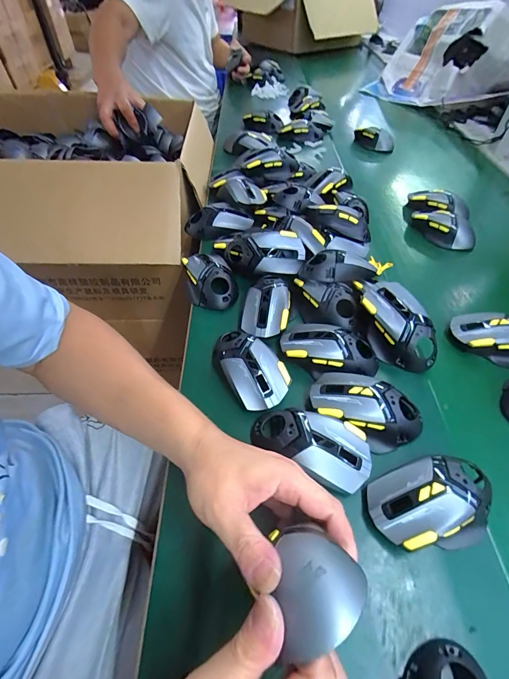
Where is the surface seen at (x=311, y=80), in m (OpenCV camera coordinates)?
(0.224, -1.006, 1.289)

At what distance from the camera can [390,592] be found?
27.7cm

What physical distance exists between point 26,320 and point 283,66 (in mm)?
1536

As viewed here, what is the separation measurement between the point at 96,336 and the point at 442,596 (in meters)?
0.398

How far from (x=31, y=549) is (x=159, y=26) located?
4.315ft

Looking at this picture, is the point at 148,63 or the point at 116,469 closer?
the point at 116,469

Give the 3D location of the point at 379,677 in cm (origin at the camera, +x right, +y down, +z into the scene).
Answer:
(9.2, 24.7, 24.7)

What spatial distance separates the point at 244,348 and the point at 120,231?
390 millimetres

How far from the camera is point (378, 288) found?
42.9cm

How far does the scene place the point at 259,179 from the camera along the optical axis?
0.658 m

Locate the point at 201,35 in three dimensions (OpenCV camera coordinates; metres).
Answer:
(-0.186, -1.067, 1.171)

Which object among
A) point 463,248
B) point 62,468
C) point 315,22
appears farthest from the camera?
point 315,22

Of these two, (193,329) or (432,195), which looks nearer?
(193,329)

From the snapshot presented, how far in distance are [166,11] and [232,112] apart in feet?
1.034

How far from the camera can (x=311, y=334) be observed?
407 mm

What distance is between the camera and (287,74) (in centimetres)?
128.0

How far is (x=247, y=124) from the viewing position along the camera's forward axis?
3.086ft

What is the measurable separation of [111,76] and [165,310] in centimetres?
52.2

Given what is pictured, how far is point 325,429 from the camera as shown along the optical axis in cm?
32.9

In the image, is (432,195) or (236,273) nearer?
(236,273)

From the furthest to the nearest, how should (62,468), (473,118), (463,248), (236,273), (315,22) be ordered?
(315,22)
(473,118)
(463,248)
(236,273)
(62,468)

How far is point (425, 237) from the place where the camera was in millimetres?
603

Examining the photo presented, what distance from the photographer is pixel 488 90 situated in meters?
1.014
